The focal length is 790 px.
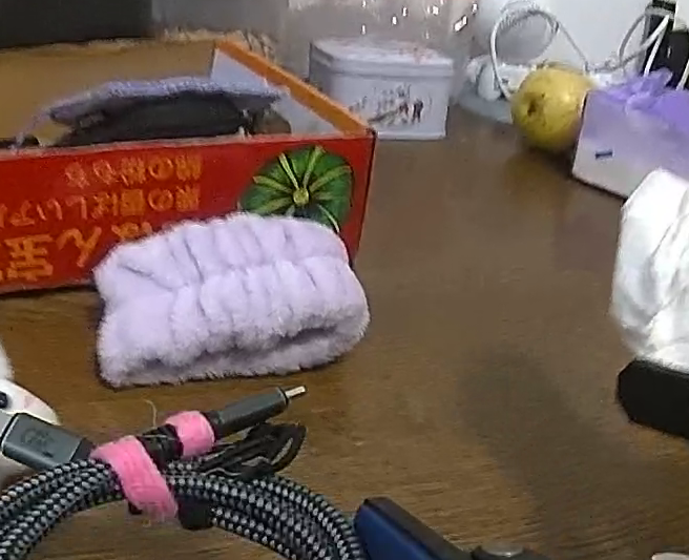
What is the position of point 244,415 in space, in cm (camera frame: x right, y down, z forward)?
(-2.3, 3.1, 17.7)

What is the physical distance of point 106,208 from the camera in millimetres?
320

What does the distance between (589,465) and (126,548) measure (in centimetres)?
17.1

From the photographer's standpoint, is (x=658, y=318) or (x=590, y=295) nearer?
(x=658, y=318)

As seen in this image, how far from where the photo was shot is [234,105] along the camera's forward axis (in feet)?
1.247

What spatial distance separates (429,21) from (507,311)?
37.6 cm

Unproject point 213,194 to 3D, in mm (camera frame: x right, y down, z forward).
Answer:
(-57, -38, 341)

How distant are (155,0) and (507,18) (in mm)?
313

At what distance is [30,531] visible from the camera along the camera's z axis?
136 millimetres

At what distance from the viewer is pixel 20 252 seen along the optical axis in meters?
0.311

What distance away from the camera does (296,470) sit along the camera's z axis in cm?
25.8

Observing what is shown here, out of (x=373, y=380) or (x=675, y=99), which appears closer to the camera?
(x=373, y=380)

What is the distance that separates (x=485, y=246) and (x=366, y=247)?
75 millimetres

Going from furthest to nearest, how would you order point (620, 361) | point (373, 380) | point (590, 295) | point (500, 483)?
point (590, 295), point (620, 361), point (373, 380), point (500, 483)

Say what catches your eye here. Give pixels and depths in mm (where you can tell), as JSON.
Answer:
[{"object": "purple headband", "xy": [231, 303], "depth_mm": 275}, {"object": "red cardboard box", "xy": [32, 219], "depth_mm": 306}, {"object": "coiled braided cable", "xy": [158, 544]}]

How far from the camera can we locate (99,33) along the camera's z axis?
517mm

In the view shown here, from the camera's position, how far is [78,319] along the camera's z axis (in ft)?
1.044

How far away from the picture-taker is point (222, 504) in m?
0.157
